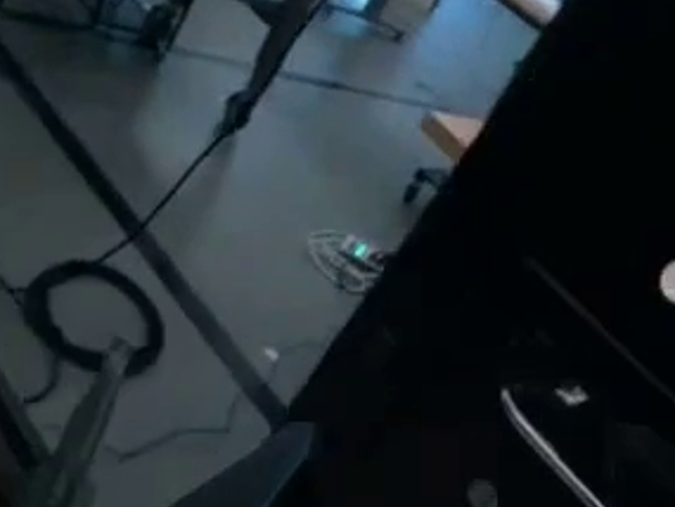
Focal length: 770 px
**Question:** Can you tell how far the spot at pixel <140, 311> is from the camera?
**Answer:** 5.5 ft.

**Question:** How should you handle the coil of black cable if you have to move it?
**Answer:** Lift the coil gently and keep its loops together, without tugging on the lengths that run off from it.

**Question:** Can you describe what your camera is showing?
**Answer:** I see a dim, tilted view of a grey floor with dark lines across it, a coil of black cable on the left, a bundle of pale cable with a green light near the middle, and a large black surface filling the right side.

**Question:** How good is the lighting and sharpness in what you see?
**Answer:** The image is dark and rather blurry, with little detail visible in the black areas.

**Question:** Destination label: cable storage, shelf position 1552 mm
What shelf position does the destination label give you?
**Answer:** The label gives a shelf position of 1552 mm.

